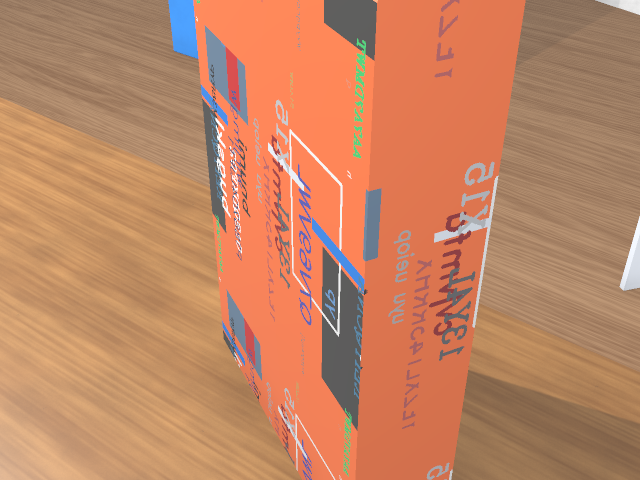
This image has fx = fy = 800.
Along the camera's viewing axis, the spot at 462,105 is 27 cm out.
As far as I can tell, the spot at 521,197 is 193 cm from the camera.
The spot at 284,226 has a depth from the camera of 37 cm.
Of the spot at 334,334 and the spot at 624,221, the one sitting further away is the spot at 624,221.
From the viewpoint of this photo, the spot at 322,330 is 36 cm away.
Looking through the camera, the spot at 393,407 is about 35 cm away.
A string stretched from the spot at 462,105 to the spot at 334,334 would measure 12 cm.
Between the spot at 624,221 and the spot at 284,226, the distance is 165 cm.
